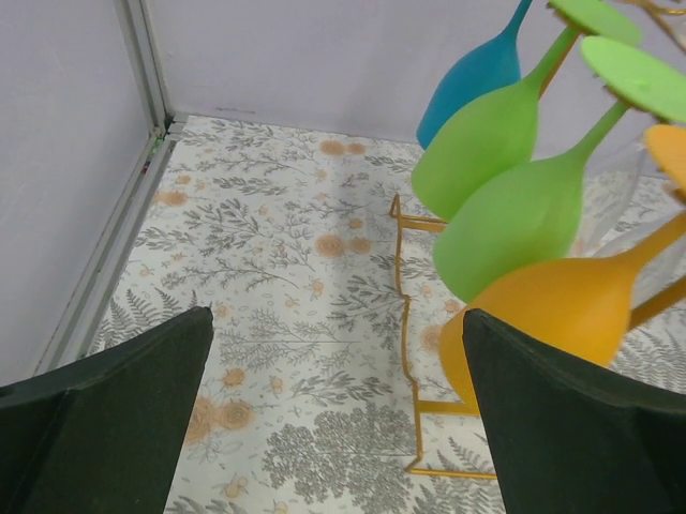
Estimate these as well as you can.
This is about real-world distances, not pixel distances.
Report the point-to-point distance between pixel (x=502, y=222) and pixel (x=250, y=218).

382mm

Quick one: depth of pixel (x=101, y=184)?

527mm

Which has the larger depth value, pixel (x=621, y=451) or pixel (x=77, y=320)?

pixel (x=77, y=320)

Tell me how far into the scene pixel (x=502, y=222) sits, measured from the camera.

264mm

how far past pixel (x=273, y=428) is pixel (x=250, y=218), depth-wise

154mm

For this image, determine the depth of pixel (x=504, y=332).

116mm

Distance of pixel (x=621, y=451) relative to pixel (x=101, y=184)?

597mm

